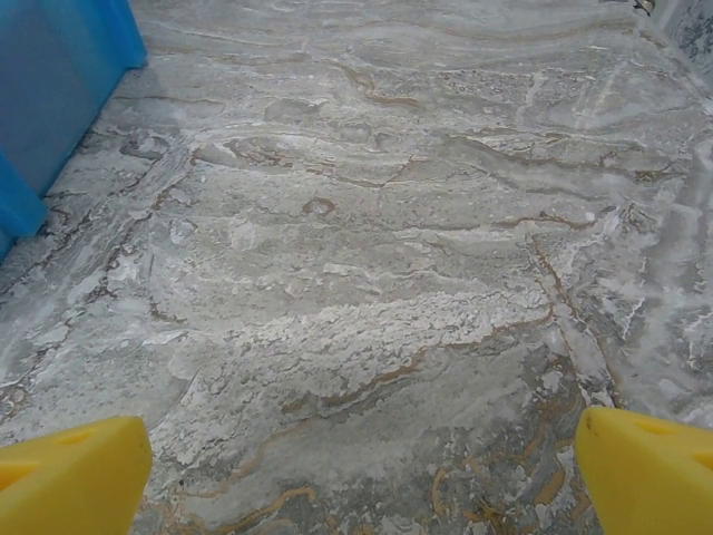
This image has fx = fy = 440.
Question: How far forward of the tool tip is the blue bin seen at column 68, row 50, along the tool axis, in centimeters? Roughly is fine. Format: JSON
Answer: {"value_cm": 17}

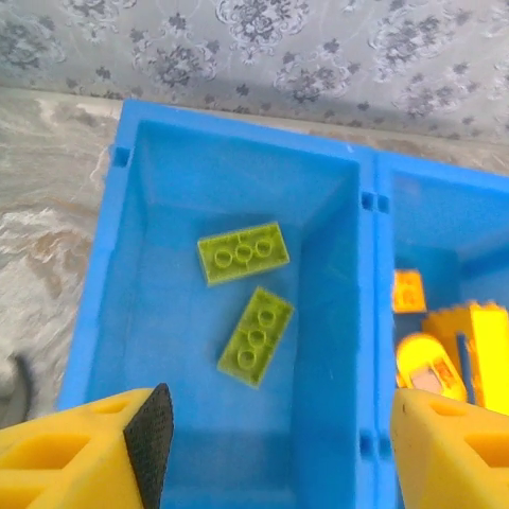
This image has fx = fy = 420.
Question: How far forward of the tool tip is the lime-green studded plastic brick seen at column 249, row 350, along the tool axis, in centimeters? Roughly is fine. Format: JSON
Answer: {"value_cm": 17}

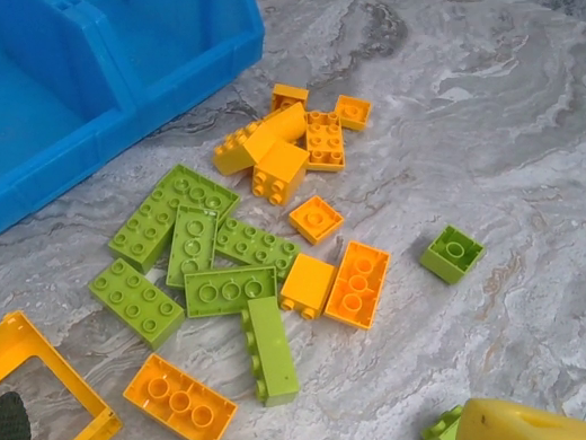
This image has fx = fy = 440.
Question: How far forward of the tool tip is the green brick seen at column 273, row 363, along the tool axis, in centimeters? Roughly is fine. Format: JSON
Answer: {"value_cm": 15}

